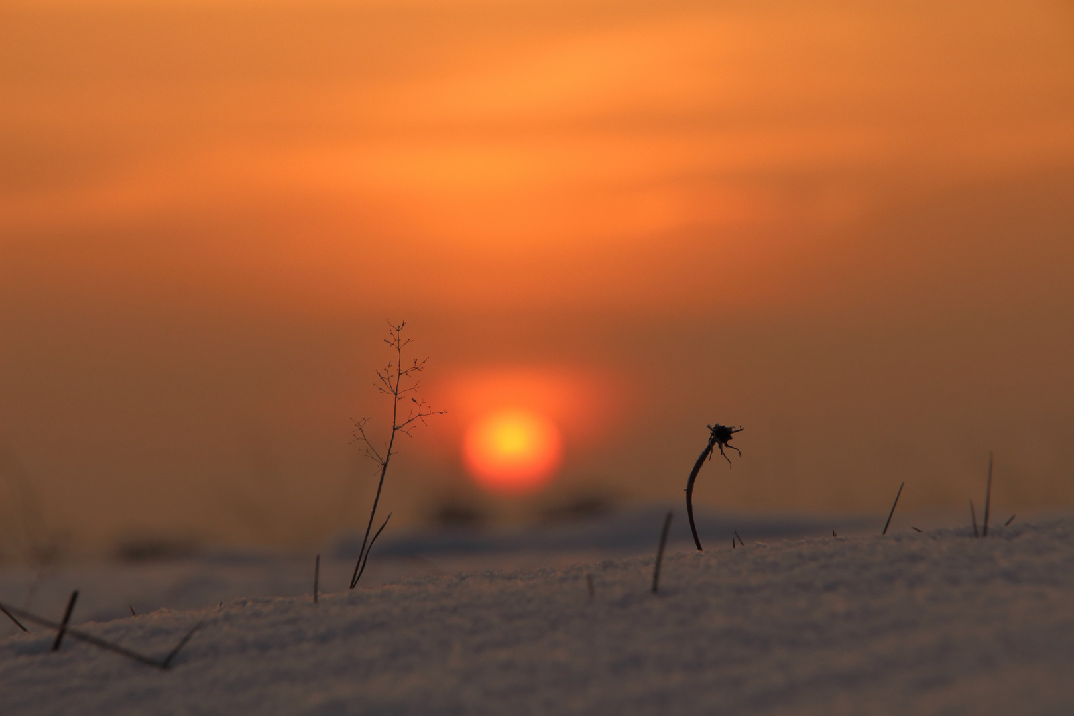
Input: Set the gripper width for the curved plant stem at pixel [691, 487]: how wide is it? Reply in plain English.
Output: Maybe 4 mm.
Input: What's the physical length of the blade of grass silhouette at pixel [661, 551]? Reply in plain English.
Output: 45 mm.
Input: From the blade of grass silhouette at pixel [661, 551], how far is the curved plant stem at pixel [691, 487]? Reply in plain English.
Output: Around 205 mm.
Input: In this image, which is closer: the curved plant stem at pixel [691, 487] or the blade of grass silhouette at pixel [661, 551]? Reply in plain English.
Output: The blade of grass silhouette, by the look of it.
